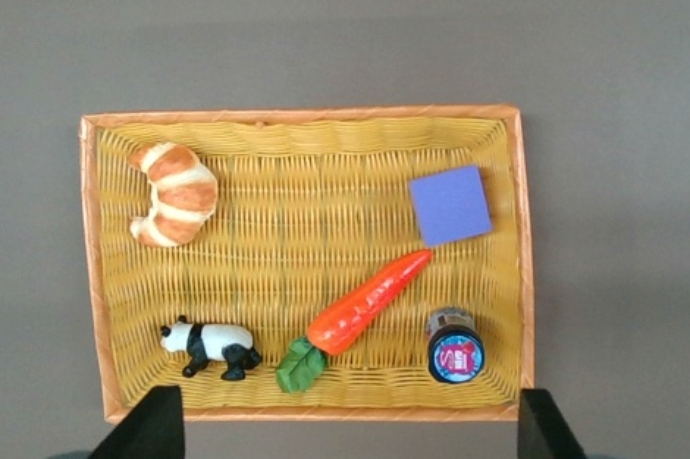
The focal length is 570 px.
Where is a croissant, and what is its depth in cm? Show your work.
Position in the image: (184, 186)
Edges: (172, 144), (174, 245)
Size in pixels = √((174 - 172)² + (245 - 144)²) = 101 px
Real size ≈ 9.5 cm
Distance from the camera = focal length × real size / size in pixels = 570 × 9.5 / 101 = 53.6 cm
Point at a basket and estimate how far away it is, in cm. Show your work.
Position in the image: (314, 211)
Edges: (88, 271), (530, 261)
Size in pixels = √((530 - 88)² + (271 - 261)²) = 442 px
Real size ≈ 39.8 cm
Distance from the camera = focal length × real size / size in pixels = 570 × 39.8 / 442 = 51.3 cm
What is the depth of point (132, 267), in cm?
55.3
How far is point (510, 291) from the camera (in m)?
0.517
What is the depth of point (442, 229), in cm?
50.2
